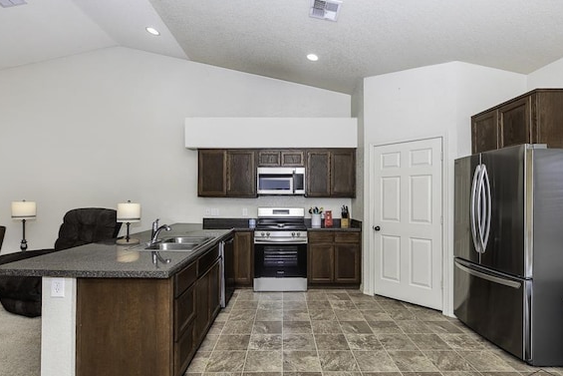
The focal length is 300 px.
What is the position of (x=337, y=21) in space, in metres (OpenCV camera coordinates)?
(0.56, -1.66, 3.05)

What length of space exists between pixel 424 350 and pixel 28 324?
4000 mm

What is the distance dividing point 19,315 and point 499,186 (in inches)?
203

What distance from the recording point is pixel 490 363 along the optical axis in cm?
237

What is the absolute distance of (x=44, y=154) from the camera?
16.4 feet

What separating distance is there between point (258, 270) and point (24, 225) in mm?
3581

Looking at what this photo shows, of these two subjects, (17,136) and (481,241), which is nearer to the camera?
(481,241)

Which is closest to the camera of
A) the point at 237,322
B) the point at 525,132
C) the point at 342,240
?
the point at 525,132

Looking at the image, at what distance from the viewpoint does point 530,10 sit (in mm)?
2491

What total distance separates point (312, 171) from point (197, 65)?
256 cm

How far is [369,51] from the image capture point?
3502 millimetres

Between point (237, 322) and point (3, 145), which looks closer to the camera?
point (237, 322)

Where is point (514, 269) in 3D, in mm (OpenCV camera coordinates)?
(1935, 679, 2418)

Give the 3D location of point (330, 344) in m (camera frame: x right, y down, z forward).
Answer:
(0.45, 1.43, 2.69)

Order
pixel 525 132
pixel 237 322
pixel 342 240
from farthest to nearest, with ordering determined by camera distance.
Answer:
pixel 342 240
pixel 237 322
pixel 525 132

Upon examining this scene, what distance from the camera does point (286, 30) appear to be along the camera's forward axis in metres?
3.39

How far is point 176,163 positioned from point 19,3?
8.53 ft

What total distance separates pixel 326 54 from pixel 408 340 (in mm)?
3315

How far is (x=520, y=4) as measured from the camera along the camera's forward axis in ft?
8.01

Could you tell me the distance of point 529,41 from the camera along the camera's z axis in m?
2.92

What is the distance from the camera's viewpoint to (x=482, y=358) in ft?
8.01

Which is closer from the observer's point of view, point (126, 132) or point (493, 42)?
point (493, 42)
